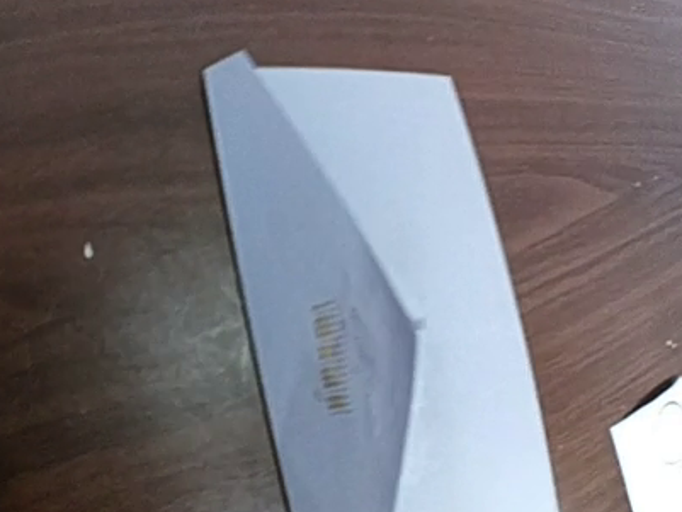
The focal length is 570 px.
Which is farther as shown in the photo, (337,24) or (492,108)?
(492,108)

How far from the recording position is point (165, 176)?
0.606ft

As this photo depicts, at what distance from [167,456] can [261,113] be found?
115 millimetres

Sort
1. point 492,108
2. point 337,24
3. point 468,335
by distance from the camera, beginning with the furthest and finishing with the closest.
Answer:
point 492,108, point 337,24, point 468,335

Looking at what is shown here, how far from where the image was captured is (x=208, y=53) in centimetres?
20.4

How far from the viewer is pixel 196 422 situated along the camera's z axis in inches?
6.59

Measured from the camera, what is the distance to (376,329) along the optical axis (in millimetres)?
157

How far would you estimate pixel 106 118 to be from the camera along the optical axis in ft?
0.594

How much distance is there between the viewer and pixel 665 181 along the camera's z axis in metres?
0.310

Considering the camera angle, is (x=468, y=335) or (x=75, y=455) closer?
(x=75, y=455)

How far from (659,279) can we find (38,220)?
29.5 cm

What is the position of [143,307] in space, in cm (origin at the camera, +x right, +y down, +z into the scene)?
(-6.1, 1.5, 17.0)

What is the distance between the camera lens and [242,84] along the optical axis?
191 millimetres

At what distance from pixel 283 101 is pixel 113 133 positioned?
0.210ft

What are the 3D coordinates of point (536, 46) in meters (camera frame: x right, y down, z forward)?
(0.107, -0.116, 0.289)

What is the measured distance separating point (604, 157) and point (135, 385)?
0.845 ft

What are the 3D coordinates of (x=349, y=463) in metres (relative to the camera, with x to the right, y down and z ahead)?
(0.003, 0.060, 0.158)

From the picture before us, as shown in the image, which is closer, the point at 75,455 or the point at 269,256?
the point at 75,455

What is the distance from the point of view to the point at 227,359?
0.177 metres

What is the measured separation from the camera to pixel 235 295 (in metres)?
0.184

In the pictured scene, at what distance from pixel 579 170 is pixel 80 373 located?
243 millimetres

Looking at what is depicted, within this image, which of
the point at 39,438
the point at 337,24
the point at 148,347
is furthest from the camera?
the point at 337,24

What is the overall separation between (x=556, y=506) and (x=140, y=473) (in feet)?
0.552
